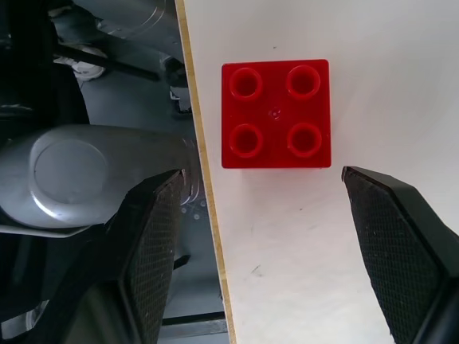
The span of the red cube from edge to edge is 3.4 cm.
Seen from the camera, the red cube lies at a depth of 9.9 cm.
